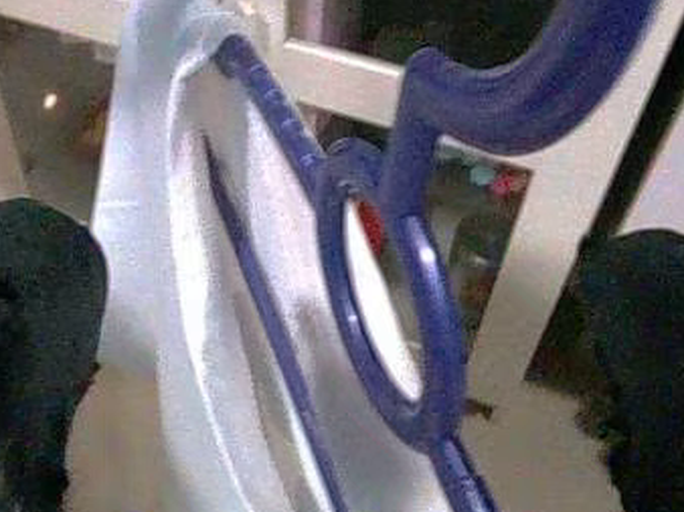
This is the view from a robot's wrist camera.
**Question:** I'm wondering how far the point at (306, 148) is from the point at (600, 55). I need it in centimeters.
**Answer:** I get 9 cm.

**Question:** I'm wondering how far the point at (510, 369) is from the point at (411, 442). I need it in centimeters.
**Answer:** I get 86 cm.

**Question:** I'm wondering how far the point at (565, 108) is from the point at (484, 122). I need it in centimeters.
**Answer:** I get 1 cm.

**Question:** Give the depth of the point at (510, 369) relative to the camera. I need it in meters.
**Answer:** That's 0.95 m.

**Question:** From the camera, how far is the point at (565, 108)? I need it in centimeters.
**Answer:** That's 7 cm.

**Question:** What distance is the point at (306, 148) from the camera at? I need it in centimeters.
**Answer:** 14 cm.

